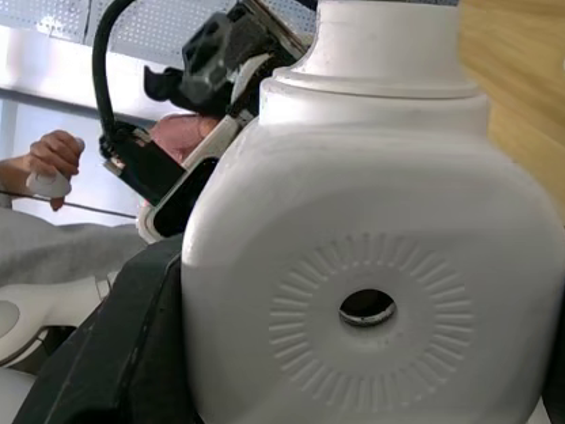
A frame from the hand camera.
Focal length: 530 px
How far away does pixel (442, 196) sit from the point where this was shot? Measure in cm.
6.9 cm
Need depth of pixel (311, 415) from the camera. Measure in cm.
8.2 cm
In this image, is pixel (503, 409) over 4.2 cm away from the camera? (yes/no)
yes
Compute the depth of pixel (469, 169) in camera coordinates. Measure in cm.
6.8 cm
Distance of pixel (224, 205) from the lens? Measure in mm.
72 mm
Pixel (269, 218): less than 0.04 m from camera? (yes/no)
no
